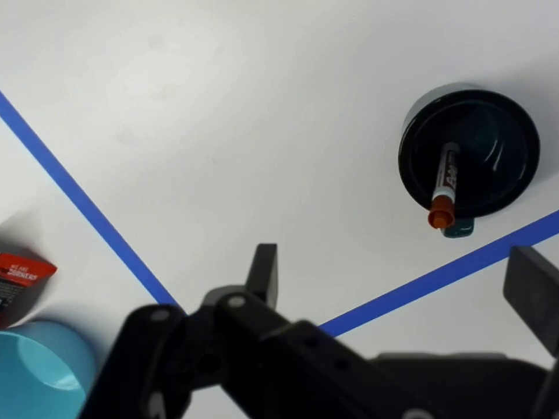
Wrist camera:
(1) Give me the direct distance from the spot at (56,68) to the spot at (304,48). Answer in metres. Tell me briefly.
Solution: Straight line: 0.269 meters.
(2) I'd like the distance from the camera to the spot at (156,394). Answer in metres. Tell me briefly.
Solution: 0.087 meters from the camera.
(3) How far away does the spot at (542,323) sit from the point where this was shot in metres? Tell me briefly.
Solution: Estimated at 0.129 meters.
(4) Work out which of the spot at (325,358) and the spot at (304,48) is closer to the camera. Tell me briefly.
Solution: Going with the spot at (325,358).
(5) What distance is the spot at (548,281) from the camera at in metres? Answer in a sentence.
Solution: The camera is 0.126 meters from the spot at (548,281).
(6) Taking depth into account, what's the distance between the spot at (378,192) and the spot at (542,323) in metres? Tell me briefly.
Solution: roughly 0.319 meters
